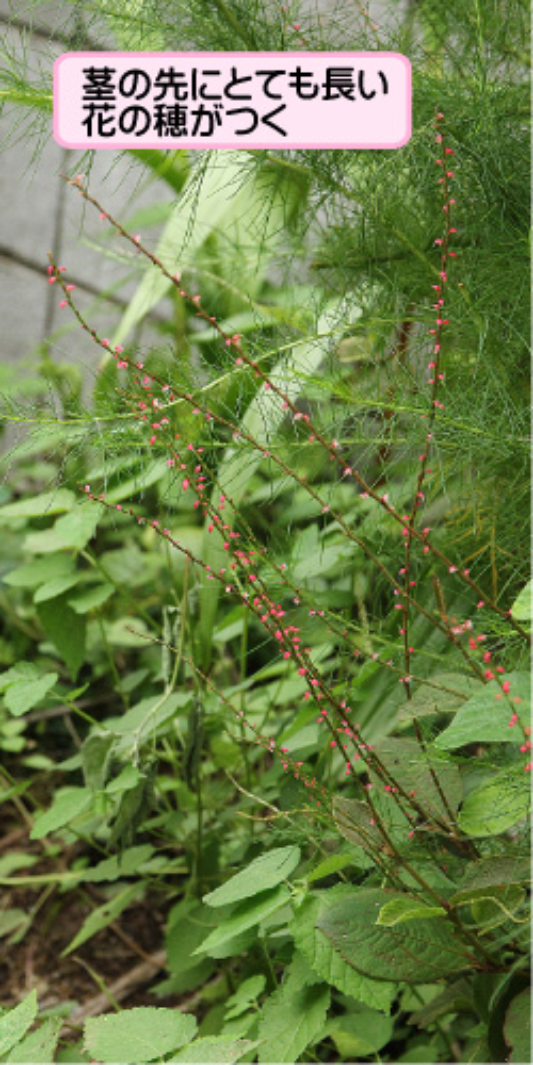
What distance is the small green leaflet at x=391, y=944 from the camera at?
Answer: About 4 feet.
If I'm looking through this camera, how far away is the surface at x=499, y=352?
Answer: About 4 feet.
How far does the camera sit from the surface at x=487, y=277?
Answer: About 4 feet.
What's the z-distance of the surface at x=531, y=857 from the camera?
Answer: About 3 feet.
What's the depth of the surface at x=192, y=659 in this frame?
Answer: About 4 feet.
